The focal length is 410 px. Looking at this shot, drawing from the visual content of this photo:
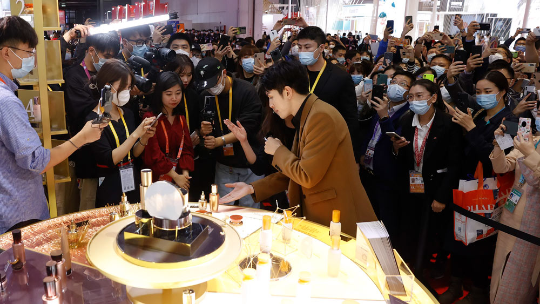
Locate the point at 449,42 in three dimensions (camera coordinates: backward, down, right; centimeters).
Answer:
(-739, -197, 322)

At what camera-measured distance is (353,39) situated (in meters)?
13.5

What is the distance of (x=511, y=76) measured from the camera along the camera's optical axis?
4211 millimetres

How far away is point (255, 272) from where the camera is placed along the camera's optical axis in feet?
3.88

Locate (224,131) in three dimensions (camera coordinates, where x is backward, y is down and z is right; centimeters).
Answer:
(-355, -18, -39)

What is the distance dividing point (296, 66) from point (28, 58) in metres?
1.44

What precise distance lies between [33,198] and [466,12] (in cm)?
1589

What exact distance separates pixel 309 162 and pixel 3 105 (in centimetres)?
147

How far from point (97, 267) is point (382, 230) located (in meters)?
0.92

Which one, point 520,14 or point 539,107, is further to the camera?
point 520,14

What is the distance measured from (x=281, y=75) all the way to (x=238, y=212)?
28.6 inches

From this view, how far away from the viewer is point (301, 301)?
1180 mm

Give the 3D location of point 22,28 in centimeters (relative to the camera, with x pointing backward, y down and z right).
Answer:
(-209, -63, -125)

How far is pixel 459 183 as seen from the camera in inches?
112

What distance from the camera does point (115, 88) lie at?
284 centimetres

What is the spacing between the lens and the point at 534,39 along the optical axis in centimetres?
574

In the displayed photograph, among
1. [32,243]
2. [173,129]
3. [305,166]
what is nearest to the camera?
[32,243]

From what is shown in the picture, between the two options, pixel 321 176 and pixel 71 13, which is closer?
pixel 321 176

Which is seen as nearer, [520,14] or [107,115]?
[107,115]

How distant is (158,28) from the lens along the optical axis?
5.51m

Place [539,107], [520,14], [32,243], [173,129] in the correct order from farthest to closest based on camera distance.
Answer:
[520,14]
[173,129]
[539,107]
[32,243]

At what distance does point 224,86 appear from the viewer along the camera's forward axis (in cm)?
347

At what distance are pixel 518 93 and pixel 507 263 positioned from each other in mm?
3002
